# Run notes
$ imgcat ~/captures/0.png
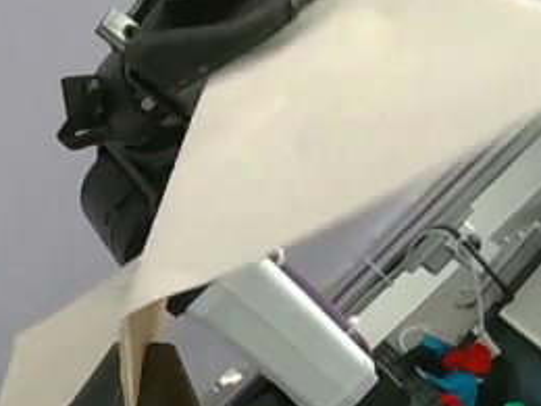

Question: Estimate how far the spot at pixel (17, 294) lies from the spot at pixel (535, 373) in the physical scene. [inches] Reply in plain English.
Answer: 102.9 in

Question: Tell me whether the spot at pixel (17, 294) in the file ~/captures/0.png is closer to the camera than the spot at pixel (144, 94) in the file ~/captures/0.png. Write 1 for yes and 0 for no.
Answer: 0

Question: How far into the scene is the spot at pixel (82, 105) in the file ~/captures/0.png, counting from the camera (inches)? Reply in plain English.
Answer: 15.6 in.

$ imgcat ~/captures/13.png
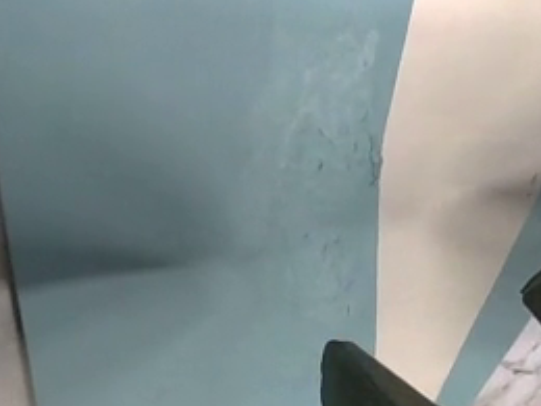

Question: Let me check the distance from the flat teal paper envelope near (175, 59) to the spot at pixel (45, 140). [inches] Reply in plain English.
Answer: Roughly 1.1 in.

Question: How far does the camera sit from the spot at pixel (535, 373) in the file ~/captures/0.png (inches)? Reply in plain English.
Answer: Somewhere near 119.5 in.

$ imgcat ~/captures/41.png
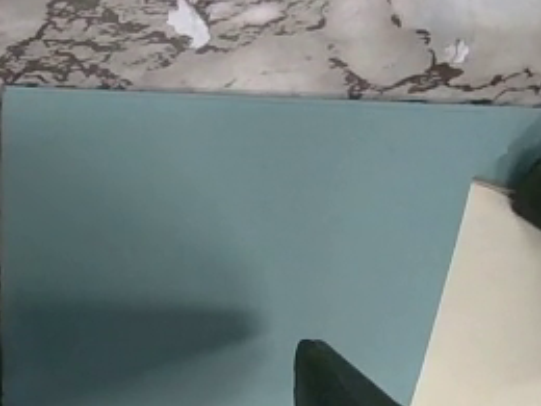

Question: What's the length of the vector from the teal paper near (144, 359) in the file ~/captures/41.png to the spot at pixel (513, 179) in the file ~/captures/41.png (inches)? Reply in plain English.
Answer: Roughly 3.4 in in a straight line.

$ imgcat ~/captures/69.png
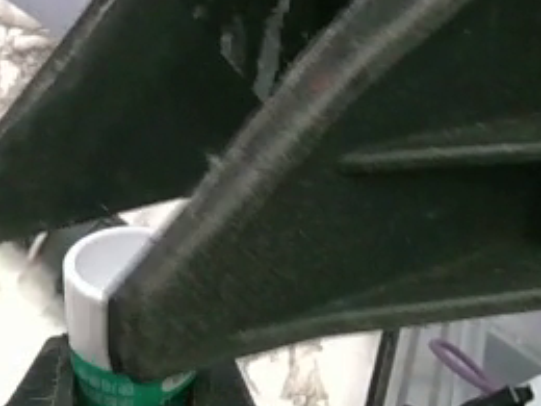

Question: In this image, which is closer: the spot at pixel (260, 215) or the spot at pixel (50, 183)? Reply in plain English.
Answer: The spot at pixel (260, 215) is the nearer one.

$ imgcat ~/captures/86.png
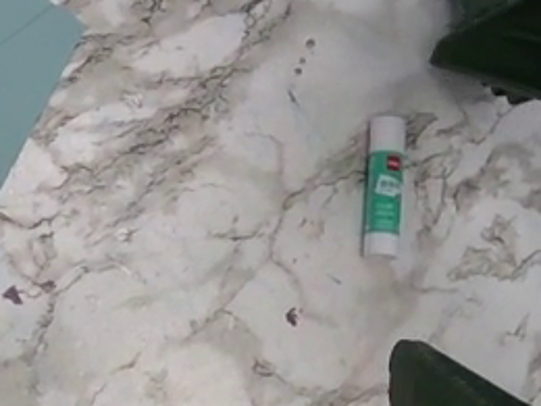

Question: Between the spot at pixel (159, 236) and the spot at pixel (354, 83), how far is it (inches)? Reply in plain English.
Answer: Roughly 6.4 in in a straight line.

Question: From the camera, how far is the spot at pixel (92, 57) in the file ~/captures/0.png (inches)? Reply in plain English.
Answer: The depth is 28.0 in.

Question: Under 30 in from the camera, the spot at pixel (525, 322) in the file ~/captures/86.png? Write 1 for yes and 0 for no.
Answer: 1

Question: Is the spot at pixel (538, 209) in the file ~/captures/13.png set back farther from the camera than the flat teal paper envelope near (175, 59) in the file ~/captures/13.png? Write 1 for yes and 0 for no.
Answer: 1

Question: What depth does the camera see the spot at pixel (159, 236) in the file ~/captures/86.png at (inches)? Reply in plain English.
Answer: Around 15.8 in.

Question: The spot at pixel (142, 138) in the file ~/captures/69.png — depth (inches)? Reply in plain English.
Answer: 5.8 in from the camera.

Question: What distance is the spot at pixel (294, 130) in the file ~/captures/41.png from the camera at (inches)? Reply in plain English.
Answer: Depth: 6.2 in.

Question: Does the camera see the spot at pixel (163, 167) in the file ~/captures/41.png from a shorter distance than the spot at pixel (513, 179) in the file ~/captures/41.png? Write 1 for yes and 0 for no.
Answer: 1

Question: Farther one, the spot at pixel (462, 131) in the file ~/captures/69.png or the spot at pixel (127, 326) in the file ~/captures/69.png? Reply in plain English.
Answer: Farther: the spot at pixel (462, 131) in the file ~/captures/69.png

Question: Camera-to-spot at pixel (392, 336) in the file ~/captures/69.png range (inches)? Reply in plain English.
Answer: Estimated at 29.0 in.

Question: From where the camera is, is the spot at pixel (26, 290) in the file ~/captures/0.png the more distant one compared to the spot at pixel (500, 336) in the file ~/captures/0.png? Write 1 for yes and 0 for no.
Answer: 0

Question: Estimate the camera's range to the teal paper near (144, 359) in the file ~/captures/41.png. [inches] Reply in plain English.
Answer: Approximately 6.3 in.

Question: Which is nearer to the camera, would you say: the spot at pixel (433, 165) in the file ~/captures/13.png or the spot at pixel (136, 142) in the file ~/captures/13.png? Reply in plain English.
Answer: The spot at pixel (136, 142) in the file ~/captures/13.png is closest.

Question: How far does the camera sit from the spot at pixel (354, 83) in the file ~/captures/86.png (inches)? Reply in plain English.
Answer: Its depth is about 19.4 in.

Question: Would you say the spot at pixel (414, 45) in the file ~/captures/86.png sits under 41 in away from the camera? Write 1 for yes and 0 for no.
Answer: 1

